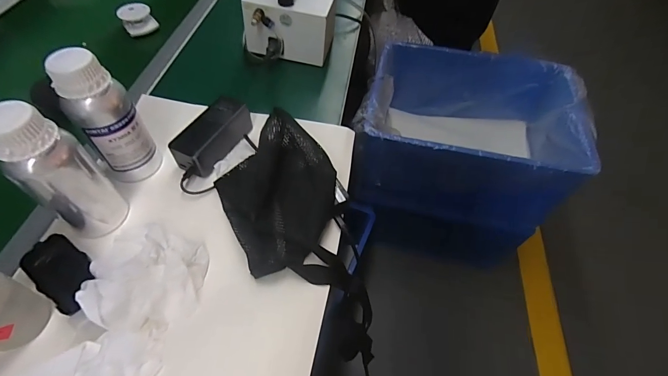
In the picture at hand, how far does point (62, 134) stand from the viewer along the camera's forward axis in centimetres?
37.5

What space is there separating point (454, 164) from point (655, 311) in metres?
0.927

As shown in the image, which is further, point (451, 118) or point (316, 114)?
point (451, 118)

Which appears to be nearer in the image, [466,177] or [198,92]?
[198,92]

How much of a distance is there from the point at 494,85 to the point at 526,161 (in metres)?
0.384

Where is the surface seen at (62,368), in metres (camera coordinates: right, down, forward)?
(-0.257, 0.170, 0.322)

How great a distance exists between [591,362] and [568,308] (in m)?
0.185

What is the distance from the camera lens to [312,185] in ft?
1.478

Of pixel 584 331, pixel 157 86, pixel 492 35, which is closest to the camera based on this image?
pixel 157 86

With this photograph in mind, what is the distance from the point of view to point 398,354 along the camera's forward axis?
108.0cm

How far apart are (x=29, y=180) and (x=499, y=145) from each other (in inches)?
45.41

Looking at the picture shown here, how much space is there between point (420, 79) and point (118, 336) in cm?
103.3

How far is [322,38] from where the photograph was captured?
635mm

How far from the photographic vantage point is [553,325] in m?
1.102

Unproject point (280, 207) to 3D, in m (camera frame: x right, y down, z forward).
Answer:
(-0.071, 0.026, 0.452)

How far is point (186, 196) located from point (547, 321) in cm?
119.2

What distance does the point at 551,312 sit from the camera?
1.122 meters

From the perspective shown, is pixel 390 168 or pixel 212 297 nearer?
pixel 212 297

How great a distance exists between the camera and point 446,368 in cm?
101.1

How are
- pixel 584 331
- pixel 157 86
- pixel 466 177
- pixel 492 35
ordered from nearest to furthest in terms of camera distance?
pixel 157 86, pixel 466 177, pixel 584 331, pixel 492 35

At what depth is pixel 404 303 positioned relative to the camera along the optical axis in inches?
43.60

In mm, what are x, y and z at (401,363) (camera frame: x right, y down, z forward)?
(212, 550, 1066)

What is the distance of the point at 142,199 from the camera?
0.483 meters
